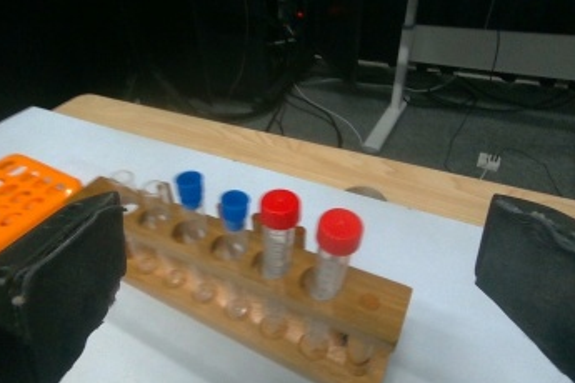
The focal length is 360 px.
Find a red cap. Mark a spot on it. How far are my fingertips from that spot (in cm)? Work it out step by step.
Where the fingertips would meet: at (291, 207), depth ≈ 11.2 cm
Red cap: at (340, 227), depth ≈ 16.5 cm
Forward = object depth − fingertip depth = 16.5 − 11.2 = 5.3 cm
Right of the fingertips ≈ 2.7 cm
Down from the fingertips ≈ 1.2 cm
Straight-line distance = √(forward² + right² + down²) = √(5.3² + 2.7² + 1.2²) = 6.1 cm
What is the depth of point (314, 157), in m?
0.462
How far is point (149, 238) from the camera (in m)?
0.233
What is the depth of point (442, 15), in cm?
161.5
